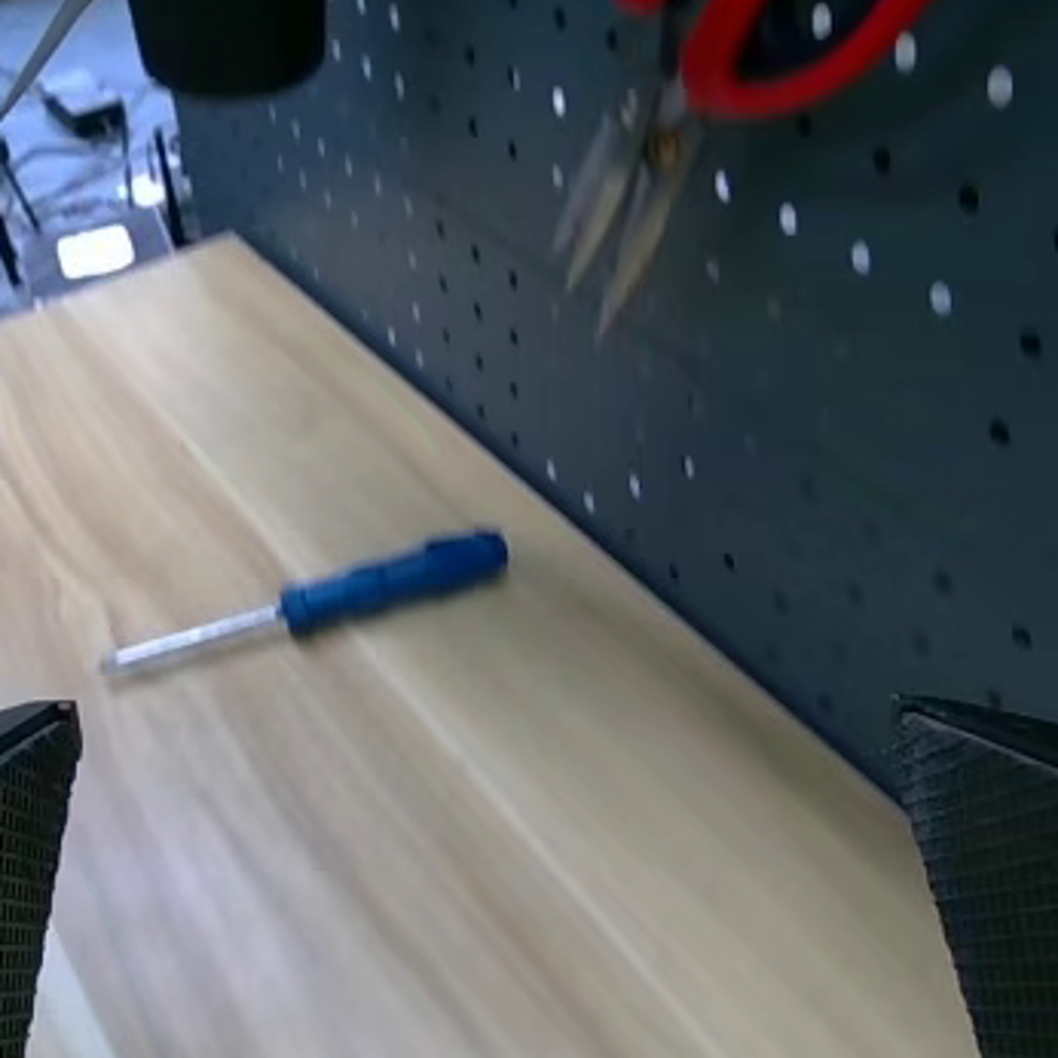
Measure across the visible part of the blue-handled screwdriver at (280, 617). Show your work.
Real size ≈ 15.4 cm
Opposite edges: (108, 673), (507, 545)
Size in the image = √((507 − 108)² + (673 − 545)²) = 419 px
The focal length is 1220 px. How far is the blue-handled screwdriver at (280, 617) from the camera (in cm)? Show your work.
Depth = focal length × real size ÷ size in the image = 1220 × 15.4 ÷ 419 = 44.8 cm
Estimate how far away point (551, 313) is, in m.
0.425
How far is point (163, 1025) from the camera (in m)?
0.347
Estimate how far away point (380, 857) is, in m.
0.379
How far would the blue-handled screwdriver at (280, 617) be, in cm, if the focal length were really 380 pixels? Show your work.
Depth = focal length × real size ÷ size in the image = 380 × 15.4 ÷ 419 = 14.0 cm
